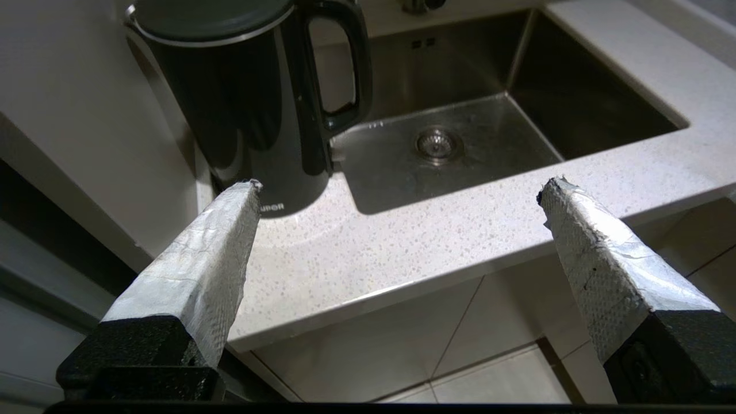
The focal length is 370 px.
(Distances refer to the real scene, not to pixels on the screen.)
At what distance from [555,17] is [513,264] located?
550 millimetres

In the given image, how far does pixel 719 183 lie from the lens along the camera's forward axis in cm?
46.6

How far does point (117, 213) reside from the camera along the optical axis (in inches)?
8.97

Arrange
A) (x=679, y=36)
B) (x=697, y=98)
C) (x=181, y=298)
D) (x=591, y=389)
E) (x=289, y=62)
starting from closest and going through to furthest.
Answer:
(x=181, y=298)
(x=289, y=62)
(x=697, y=98)
(x=679, y=36)
(x=591, y=389)

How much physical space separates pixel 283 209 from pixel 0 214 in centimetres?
25.8

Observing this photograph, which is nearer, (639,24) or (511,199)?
(511,199)

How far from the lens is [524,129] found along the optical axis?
2.758 feet

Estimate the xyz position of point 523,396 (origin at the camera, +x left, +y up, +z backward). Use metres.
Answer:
(-0.459, -0.540, -1.092)

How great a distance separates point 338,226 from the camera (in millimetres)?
436

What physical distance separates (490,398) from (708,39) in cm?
98.6

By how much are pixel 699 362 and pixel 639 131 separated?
68.4cm

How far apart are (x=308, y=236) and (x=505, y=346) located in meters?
0.786

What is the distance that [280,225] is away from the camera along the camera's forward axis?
1.432ft

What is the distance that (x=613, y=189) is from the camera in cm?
46.3

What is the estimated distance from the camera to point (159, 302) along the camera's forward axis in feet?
0.265

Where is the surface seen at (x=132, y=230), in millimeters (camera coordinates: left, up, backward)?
(153, -11, -241)

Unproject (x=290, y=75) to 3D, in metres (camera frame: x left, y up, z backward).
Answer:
(0.068, 0.120, -0.323)

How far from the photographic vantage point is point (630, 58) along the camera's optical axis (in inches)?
24.47

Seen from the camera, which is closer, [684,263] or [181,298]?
[181,298]

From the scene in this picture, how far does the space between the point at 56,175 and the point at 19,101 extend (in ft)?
0.119

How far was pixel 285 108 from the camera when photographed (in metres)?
0.340

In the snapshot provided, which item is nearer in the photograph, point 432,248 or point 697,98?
point 432,248

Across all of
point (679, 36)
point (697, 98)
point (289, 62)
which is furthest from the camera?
point (679, 36)
